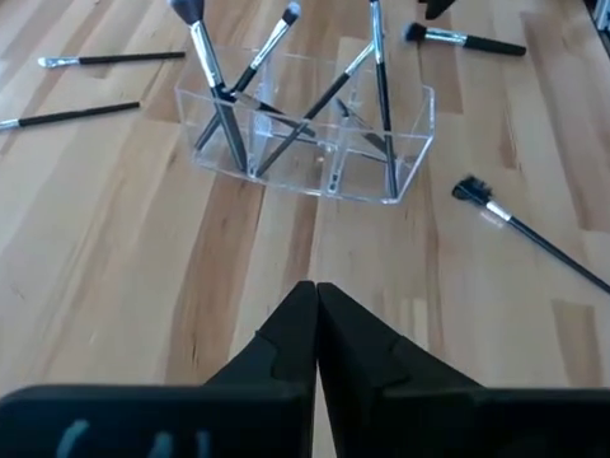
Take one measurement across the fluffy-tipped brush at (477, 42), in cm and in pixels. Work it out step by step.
Physical size ~ 13.9 cm
Edge pixels: (405, 30), (525, 50)
Size in the image = sqrt((525 - 405)**2 + (50 - 30)**2) = 122 px
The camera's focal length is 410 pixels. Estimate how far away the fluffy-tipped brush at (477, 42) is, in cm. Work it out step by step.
Distance = focal length * physical size / size in the image = 410 * 13.9 / 122 = 46.7 cm
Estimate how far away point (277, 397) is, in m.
0.034
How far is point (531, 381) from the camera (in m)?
0.271
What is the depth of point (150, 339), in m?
0.270
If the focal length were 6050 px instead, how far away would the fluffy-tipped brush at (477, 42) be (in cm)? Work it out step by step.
Distance = focal length * physical size / size in the image = 6050 * 13.9 / 122 = 689.3 cm
